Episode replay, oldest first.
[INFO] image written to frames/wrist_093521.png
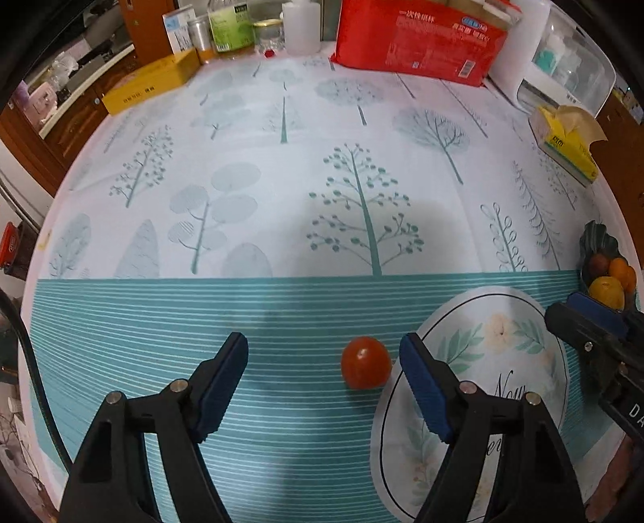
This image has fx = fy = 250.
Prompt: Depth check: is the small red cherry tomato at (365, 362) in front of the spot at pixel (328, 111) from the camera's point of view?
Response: yes

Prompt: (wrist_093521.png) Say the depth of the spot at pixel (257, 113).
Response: 223 millimeters

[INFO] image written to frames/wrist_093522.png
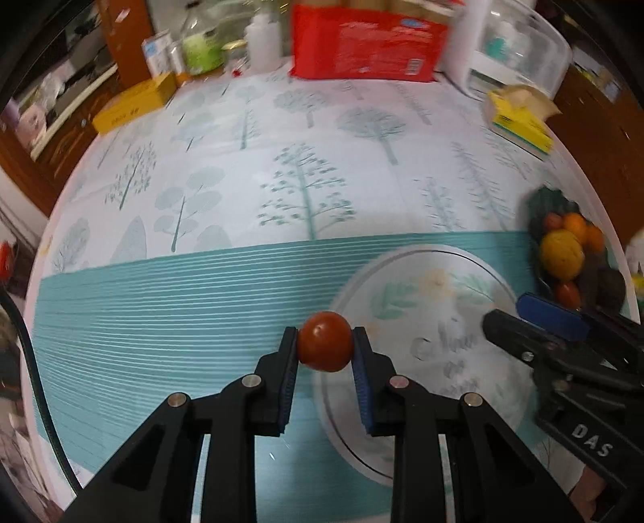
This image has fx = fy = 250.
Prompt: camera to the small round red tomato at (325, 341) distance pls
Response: 101 millimeters

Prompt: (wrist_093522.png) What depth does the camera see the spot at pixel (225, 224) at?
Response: 203 millimeters

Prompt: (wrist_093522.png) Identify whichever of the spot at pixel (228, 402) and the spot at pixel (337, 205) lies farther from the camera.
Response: the spot at pixel (337, 205)

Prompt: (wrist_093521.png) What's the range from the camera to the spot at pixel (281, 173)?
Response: 188 millimeters

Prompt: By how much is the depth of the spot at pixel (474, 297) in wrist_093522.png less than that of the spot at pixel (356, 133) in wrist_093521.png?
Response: 28 millimeters

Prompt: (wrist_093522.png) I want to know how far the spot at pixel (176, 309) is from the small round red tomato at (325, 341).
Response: 137 millimeters

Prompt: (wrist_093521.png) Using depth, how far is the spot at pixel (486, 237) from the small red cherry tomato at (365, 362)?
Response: 148 millimeters

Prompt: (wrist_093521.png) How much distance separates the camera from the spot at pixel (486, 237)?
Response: 172 millimeters

